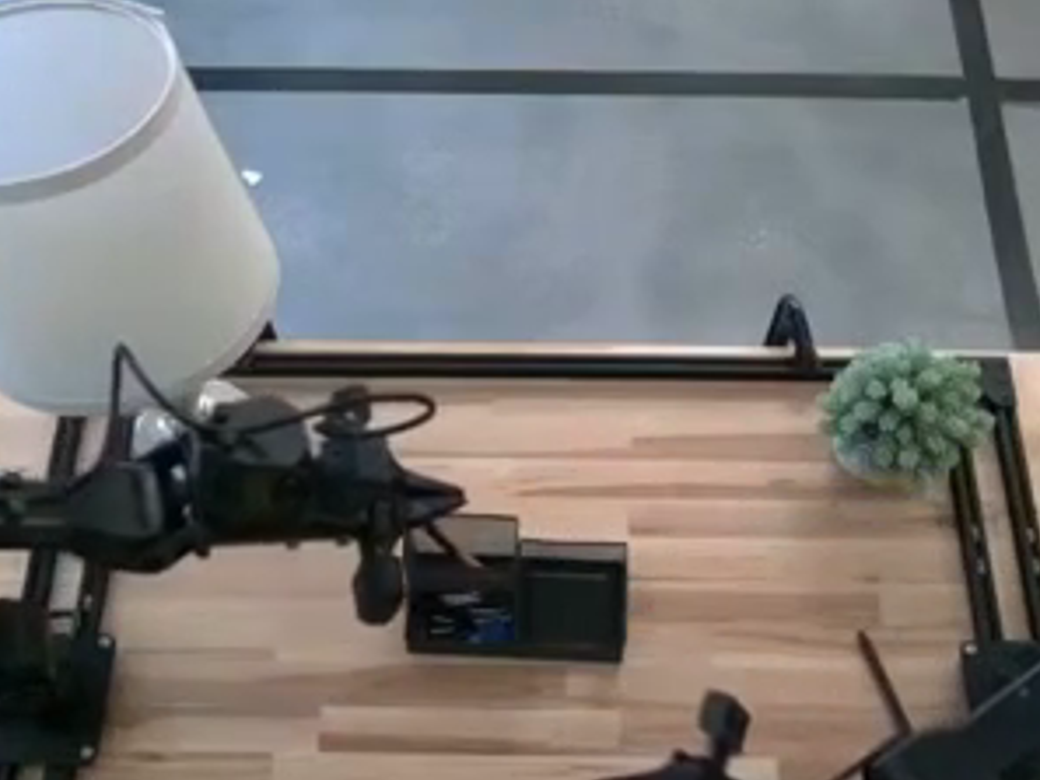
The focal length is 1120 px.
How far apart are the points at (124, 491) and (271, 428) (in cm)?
11.8
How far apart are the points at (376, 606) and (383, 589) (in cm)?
2.1
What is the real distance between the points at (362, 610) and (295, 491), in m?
0.104
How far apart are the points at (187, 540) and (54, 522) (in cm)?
8.8
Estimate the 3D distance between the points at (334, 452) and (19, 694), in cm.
34.0
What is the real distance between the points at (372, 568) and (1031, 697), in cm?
45.6
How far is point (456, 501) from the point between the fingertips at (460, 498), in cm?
1.2
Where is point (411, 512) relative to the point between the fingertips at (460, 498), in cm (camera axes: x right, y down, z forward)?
-3.7, 1.3, -4.2
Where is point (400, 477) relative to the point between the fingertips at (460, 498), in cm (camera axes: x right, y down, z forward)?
-4.6, -1.5, -3.7
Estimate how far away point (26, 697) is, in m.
0.920
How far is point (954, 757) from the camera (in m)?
0.681
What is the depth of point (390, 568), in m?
0.839
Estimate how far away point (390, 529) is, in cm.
86.5
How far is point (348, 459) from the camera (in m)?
0.817
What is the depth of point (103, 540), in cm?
77.6
